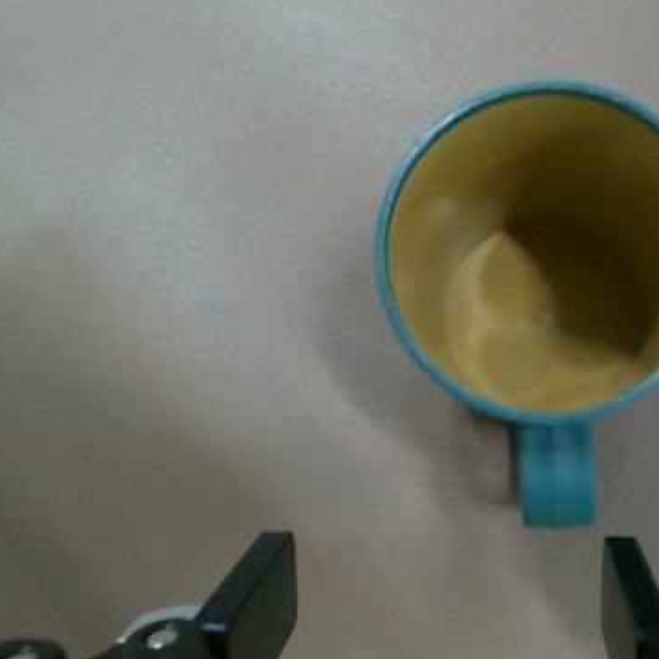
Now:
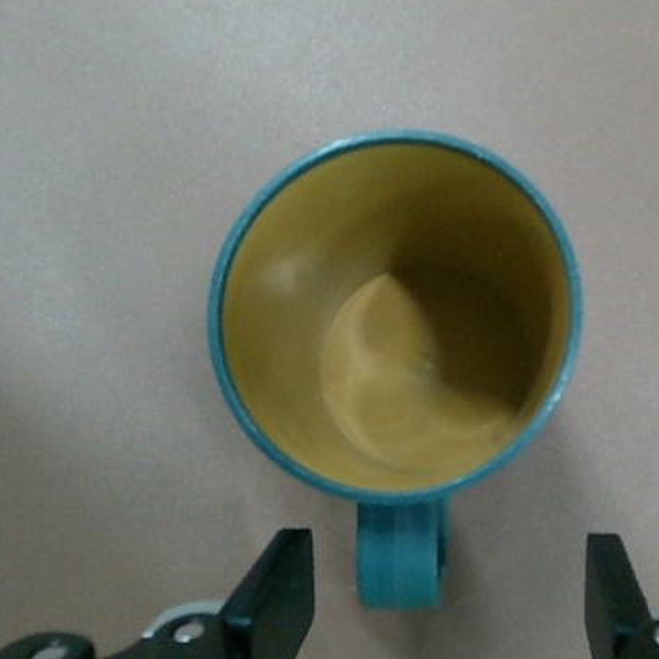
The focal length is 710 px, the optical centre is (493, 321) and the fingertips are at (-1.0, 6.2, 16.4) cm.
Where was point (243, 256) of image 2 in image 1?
[401, 207]
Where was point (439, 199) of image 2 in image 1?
[565, 151]
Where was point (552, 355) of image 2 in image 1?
out of view
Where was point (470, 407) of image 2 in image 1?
[589, 354]
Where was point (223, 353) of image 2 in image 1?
[392, 295]
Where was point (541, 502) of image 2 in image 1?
out of view
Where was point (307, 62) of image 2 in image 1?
[411, 37]
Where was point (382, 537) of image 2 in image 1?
[544, 460]
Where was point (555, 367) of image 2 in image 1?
out of view
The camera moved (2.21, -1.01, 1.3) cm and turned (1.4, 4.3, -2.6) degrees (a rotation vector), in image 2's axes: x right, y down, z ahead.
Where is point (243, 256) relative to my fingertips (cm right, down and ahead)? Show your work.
Match in image 1: (401, 207)
Lens distortion: small
With the camera's turn undone = (401, 207) rotated by (-1.4, -4.3, 2.6) degrees = (352, 218)
Shift in x = 352 - 243 = 109 px
Pixels from centre = 352 - 493 = -141 px
Depth = (focal length * move right - pixels from centre * move ahead) / shift = (710 * 2.21 - (-141) * 1.3) / 109 = (1569.1 - (-183.3)) / 109 = 1752.4 / 109 = 16.1 cm
Right of the camera = (x - centre x) * depth / focal length = (243 - 493) * 16.1 / 710 = -5.7 cm
Down from the camera = (y - centre y) * depth / focal length = (256 - 321) * 16.1 / 710 = -1.5 cm
Offset = (right, down, depth) - fingertips = (-5.7, -1.5, 16.1) - (-1.0, 6.2, 16.4) = (-4.7, -7.7, -0.3) cm
Between the fingers? no
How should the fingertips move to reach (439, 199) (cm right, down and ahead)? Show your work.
Match in image 1: (565, 151)
Lens distortion: small
With the camera's turn undone = (565, 151) rotated by (-1.4, -4.3, 2.6) degrees = (518, 172)
Shift in x = 518 - 439 = 79 px
Pixels from centre = 518 - 493 = 25 px
Depth = (focal length * move right - pixels from centre * move ahead) / shift = (710 * 2.21 - 25 * 1.3) / 79 = (1569.1 - 32.5) / 79 = 1536.6 / 79 = 19.5 cm
Right of the camera = (x - centre x) * depth / focal length = (439 - 493) * 19.5 / 710 = -1.5 cm
Down from the camera = (y - centre y) * depth / focal length = (199 - 321) * 19.5 / 710 = -3.4 cm
Offset = (right, down, depth) - fingertips = (-1.5, -3.4, 19.5) - (-1.0, 6.2, 16.4) = (-0.5, -9.6, 3.1) cm
Between the fingers? no
